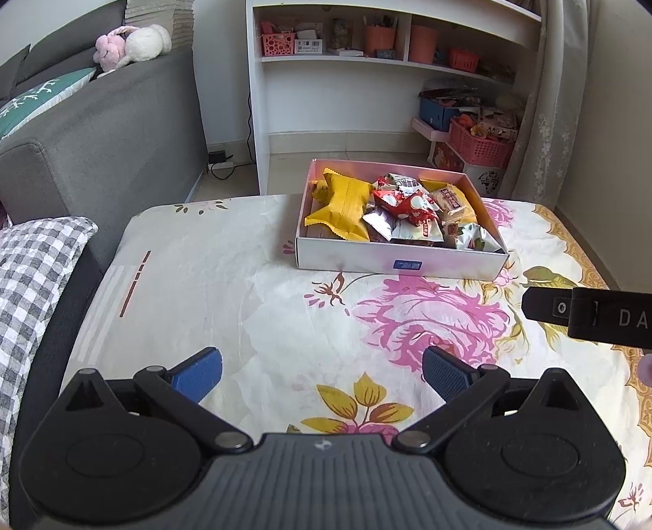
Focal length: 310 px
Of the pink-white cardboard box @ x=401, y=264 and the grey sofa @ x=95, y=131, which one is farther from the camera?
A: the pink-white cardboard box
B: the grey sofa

B

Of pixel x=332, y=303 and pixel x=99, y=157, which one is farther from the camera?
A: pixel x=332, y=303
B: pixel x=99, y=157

B

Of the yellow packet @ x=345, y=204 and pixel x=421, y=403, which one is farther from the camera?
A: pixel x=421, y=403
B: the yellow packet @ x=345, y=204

B

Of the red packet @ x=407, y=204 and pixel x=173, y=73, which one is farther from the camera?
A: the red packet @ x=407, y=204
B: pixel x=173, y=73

B

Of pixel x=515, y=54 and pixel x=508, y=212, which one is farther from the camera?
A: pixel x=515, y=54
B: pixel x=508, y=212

A

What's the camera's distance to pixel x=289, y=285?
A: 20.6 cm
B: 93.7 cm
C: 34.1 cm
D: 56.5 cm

C

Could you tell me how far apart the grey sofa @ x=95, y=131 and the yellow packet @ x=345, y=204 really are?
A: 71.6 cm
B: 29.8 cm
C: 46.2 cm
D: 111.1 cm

C

